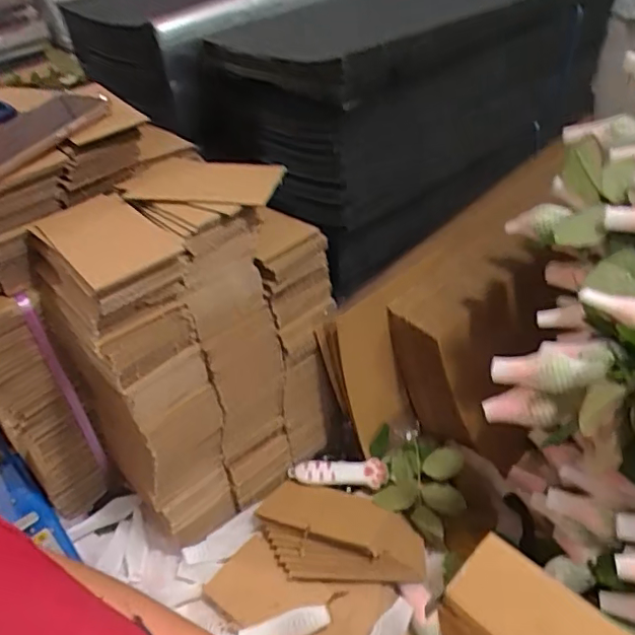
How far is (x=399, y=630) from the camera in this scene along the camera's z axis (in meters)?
0.532

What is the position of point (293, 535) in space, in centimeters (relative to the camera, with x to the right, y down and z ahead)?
(-2.5, 23.3, 61.2)

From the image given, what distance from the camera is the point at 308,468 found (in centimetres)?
68.6

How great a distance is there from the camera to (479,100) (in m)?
0.749

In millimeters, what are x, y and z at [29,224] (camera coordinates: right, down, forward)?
(-256, -82, 510)

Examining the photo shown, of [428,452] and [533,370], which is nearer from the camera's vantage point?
[533,370]

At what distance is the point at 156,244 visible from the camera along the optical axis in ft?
1.578

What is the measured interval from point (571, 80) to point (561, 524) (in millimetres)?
608

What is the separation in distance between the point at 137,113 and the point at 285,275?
0.215 meters

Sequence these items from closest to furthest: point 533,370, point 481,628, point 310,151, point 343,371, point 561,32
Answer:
point 481,628, point 533,370, point 310,151, point 343,371, point 561,32

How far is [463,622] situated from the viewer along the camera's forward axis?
1.269 feet

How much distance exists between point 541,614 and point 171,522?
14.81 inches

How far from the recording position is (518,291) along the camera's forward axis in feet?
2.237

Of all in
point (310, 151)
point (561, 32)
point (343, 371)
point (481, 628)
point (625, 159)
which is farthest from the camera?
point (561, 32)

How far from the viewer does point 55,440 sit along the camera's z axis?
629 mm

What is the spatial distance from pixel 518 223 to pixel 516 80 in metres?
0.291

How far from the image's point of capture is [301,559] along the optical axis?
595 mm

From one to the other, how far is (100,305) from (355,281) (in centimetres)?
33.0

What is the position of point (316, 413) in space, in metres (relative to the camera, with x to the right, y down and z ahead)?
(-0.001, 0.114, 0.680)

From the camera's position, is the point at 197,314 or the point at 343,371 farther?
the point at 343,371

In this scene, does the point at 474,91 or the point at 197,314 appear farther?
the point at 474,91

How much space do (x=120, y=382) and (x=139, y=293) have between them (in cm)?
8.3

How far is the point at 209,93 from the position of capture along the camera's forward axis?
63.4cm
